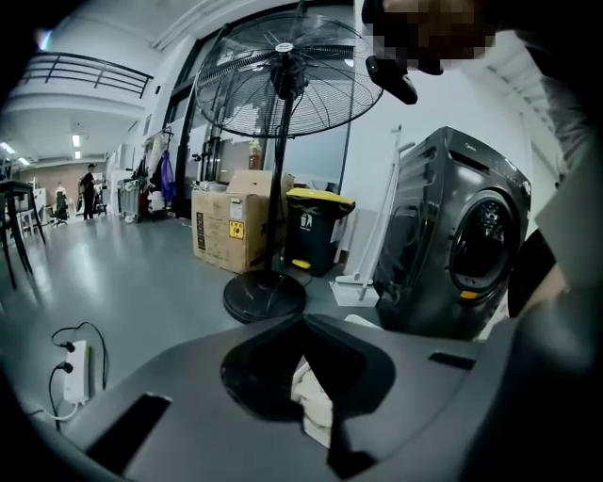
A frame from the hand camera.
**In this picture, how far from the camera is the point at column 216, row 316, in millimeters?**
About 503 mm

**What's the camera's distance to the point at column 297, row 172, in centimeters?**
About 148.3 cm

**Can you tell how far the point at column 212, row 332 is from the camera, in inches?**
About 16.8 in

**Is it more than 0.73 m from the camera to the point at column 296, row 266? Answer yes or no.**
Yes

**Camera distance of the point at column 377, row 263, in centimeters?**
About 90.8 cm

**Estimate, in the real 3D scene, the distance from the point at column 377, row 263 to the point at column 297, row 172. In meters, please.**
About 1.223 m

